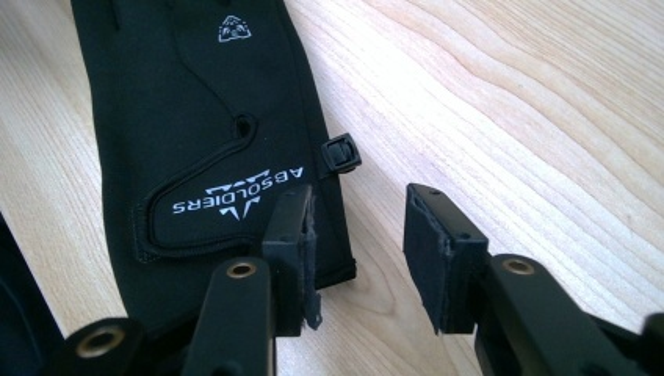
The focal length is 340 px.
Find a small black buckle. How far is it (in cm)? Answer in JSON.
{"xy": [342, 157], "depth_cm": 12.3}
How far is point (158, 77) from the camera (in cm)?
14.3
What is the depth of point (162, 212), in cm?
11.3
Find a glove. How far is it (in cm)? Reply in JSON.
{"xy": [210, 130], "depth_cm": 12.7}
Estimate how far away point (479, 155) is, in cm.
15.9
